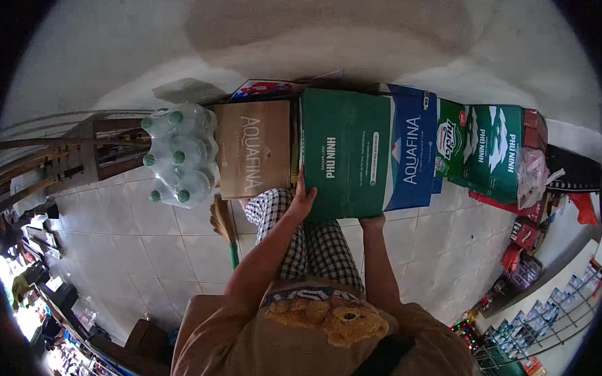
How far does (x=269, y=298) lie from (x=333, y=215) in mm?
364

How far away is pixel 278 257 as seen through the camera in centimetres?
45.7

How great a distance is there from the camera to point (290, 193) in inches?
24.30

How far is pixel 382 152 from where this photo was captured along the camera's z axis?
553 millimetres

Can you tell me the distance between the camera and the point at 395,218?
127.8cm

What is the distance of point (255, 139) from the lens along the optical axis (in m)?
0.705

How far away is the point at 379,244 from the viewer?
52.7 centimetres

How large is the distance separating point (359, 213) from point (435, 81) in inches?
21.31

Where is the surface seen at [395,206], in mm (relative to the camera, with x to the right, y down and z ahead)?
(357, 67, 719)

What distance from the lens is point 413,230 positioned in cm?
127.9

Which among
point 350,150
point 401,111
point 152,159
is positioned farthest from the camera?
point 401,111

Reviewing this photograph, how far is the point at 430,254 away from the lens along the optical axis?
1.323 meters

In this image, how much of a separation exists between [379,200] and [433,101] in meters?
0.455

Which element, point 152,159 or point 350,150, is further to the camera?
point 350,150

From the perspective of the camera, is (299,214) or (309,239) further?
(309,239)

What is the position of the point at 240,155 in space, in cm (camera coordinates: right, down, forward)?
(-22.2, -11.9, 72.0)

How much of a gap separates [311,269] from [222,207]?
73.0 centimetres

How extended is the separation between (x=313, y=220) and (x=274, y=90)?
44.4 cm

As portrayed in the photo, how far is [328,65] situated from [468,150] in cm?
75.8

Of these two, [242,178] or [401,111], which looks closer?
[401,111]

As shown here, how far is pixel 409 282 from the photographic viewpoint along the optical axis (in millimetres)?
1421

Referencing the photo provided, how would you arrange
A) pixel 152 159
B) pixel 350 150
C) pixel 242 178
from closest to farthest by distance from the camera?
1. pixel 152 159
2. pixel 350 150
3. pixel 242 178

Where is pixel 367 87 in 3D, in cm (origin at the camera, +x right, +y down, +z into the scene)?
(21.6, -33.2, 58.6)
